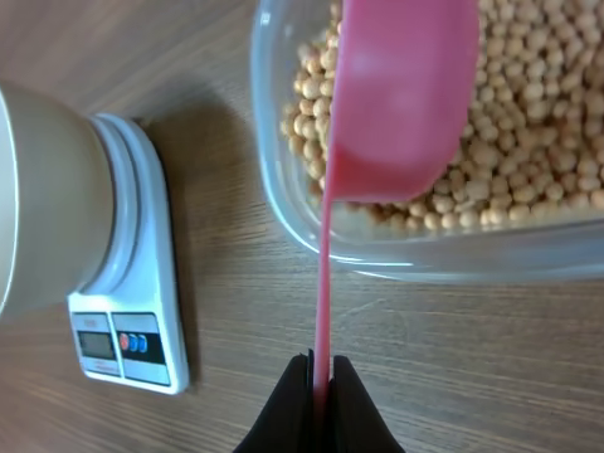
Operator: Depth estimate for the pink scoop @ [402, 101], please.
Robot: about 9.8 cm
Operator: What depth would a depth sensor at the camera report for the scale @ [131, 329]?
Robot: about 31.6 cm
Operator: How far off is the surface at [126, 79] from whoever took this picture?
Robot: about 35.4 cm
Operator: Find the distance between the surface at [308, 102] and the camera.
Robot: about 14.4 cm
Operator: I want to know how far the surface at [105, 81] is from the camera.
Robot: about 37.9 cm
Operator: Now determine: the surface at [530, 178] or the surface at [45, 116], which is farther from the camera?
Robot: the surface at [45, 116]
